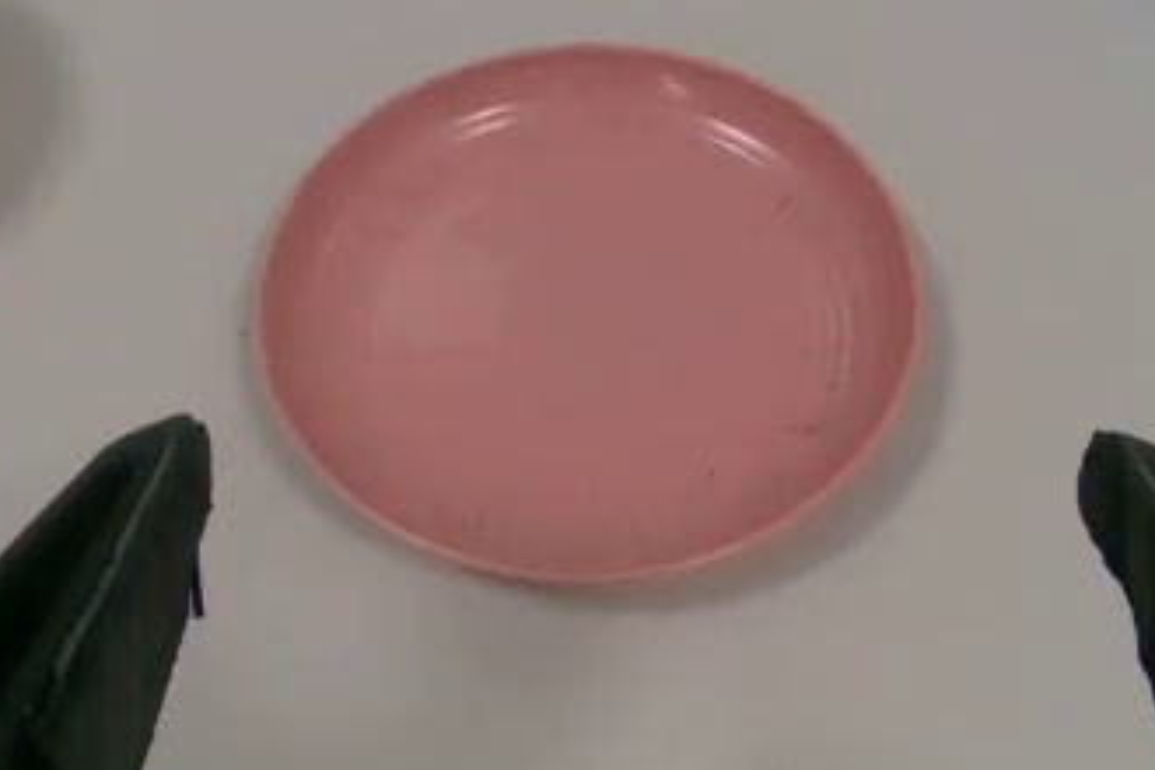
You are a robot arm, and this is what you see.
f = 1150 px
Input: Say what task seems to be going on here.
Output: The open gripper seems to be positioned over the plate, perhaps to pick it up or to place something on it.
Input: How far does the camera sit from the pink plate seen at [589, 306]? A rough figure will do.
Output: approx. 350 mm
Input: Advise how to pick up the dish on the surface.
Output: Grip it gently by its raised rim and keep it level as it lifts, since its glossy surface could slip.
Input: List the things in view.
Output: A round pink plate on a pale grey surface, with two dark gripper fingers at the lower left and right edges.
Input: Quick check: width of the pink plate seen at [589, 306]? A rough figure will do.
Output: approx. 184 mm
